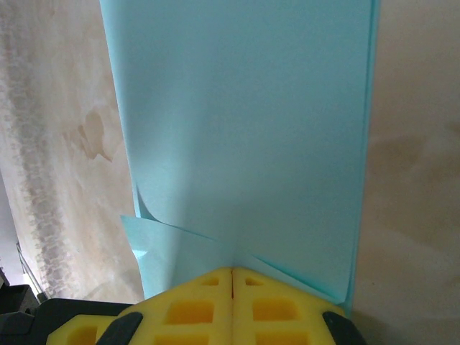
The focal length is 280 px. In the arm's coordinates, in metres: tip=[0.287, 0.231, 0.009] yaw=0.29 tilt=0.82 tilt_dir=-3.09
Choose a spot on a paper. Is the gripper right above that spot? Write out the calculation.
Paper: at (243, 96)
Where the gripper would land: (236, 279)
Gap right in the image ~ 0.002 m
Gap up in the image ~ 0.059 m
Image right, in the arm's axes = (cos(yaw), sin(yaw)) = (cos(0.29), sin(0.29)) = (0.958, 0.286)
Image up, in the arm's axes = (-sin(yaw), cos(yaw)) = (-0.286, 0.958)
Move = gap right * image right + gap up * image up = 0.002 * (0.958, 0.286) + 0.059 * (-0.286, 0.958) = (-0.015, 0.057) m
New position = tip + move = (0.287, 0.231) + (-0.015, 0.057) = (0.272, 0.288) m
Length of the move = sqrt((-0.015)**2 + 0.057**2) = 0.059 m
Lined up (within 0.02 m)? 0.059 >= 0.02, so no
